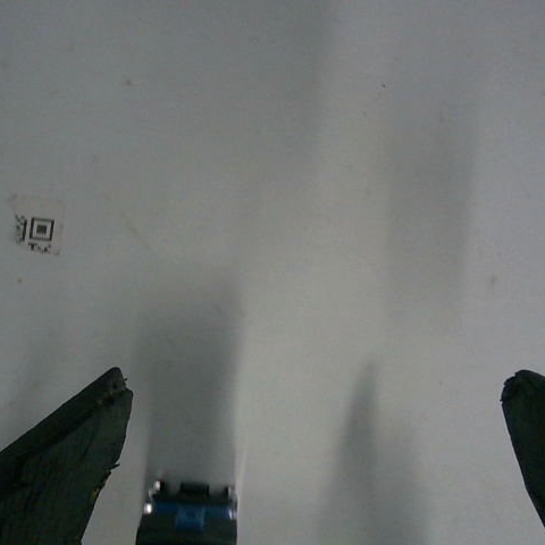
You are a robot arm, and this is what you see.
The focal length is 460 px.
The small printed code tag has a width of 1.6 cm.
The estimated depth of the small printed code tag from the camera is 16.1 cm.
